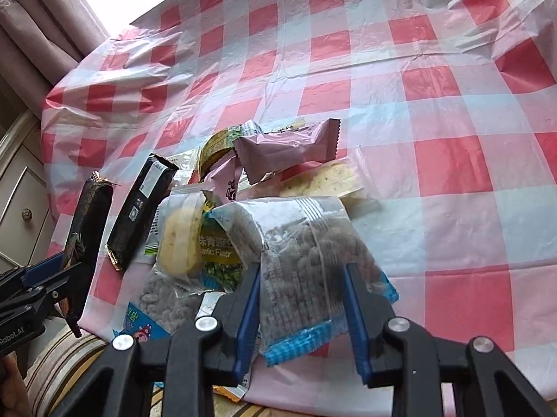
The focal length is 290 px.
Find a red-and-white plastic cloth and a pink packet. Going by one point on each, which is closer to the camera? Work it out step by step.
Red-and-white plastic cloth: at (489, 69), depth ≈ 23.5 cm
Pink packet: at (262, 152), depth ≈ 20.9 cm
Compare the depths: 20.9 < 23.5
Closer: pink packet
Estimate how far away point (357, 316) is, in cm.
8.3
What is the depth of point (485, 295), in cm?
13.8
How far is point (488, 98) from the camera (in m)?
0.216
